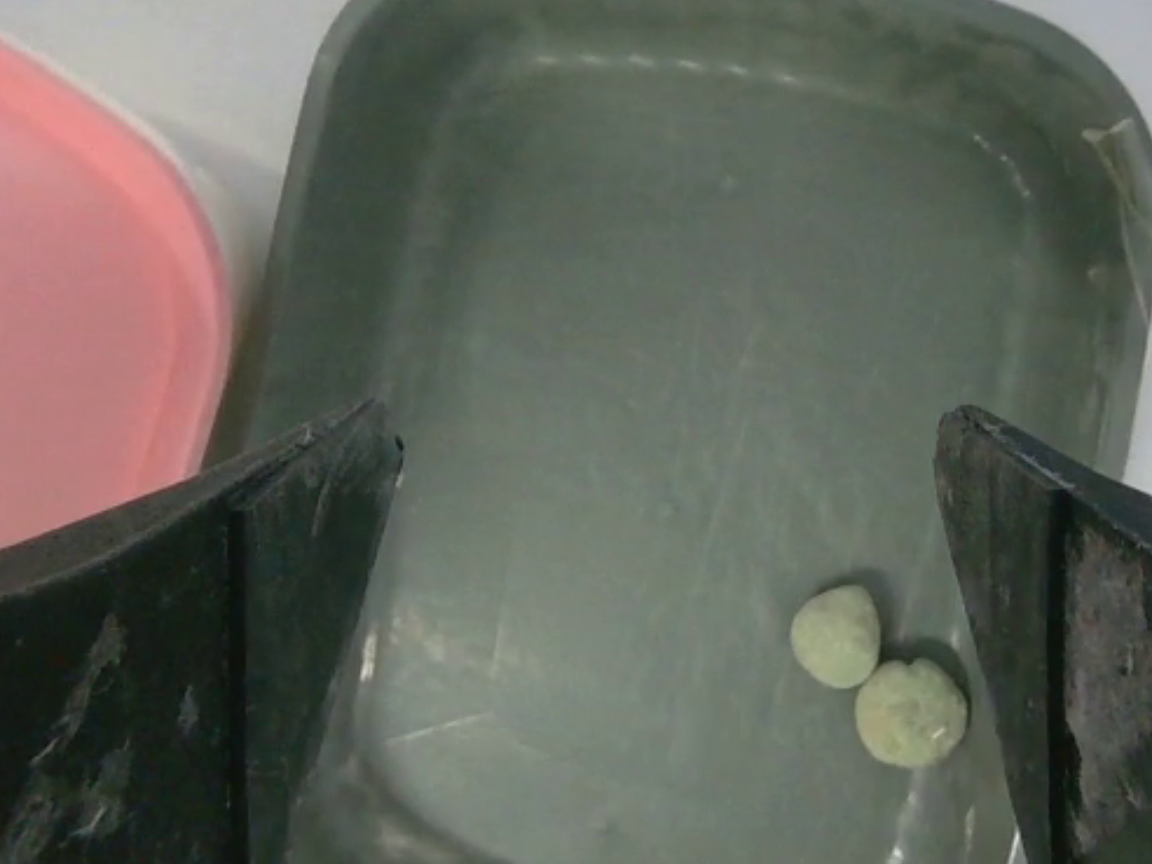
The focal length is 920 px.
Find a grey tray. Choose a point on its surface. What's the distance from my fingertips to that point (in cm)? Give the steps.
Where the fingertips would meet: pixel (679, 411), depth ≈ 14.9 cm
Grey tray: pixel (668, 221), depth ≈ 32.6 cm
Ahead = object depth - fingertip depth = 32.6 - 14.9 = 17.7 cm
Right of the fingertips ≈ -0.8 cm
Down from the fingertips ≈ -4.7 cm
Distance = √(ahead² + right² + down²) = √(17.7² + (-0.8)² + (-4.7)²) = 18.3 cm
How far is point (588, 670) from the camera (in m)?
0.33
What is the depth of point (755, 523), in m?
0.32
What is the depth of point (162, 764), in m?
0.08
